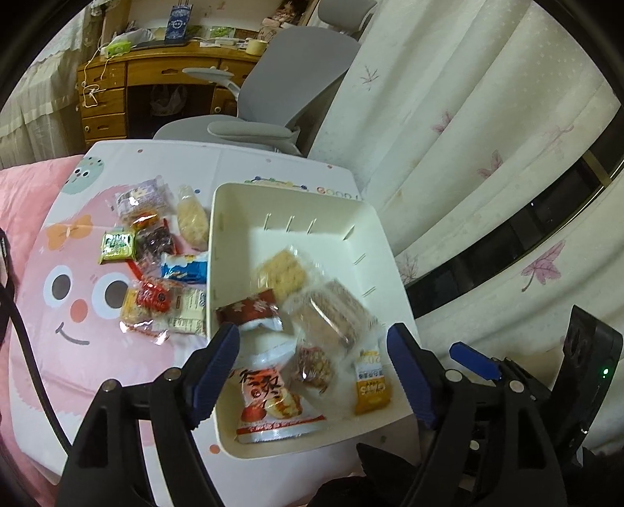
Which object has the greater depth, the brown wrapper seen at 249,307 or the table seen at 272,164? The table
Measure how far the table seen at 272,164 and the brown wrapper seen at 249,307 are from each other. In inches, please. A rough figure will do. 13 in
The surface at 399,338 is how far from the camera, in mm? 97 mm
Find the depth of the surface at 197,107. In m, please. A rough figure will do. 1.21 m
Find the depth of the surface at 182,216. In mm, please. 300 mm
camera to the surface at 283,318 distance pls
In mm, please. 302 mm
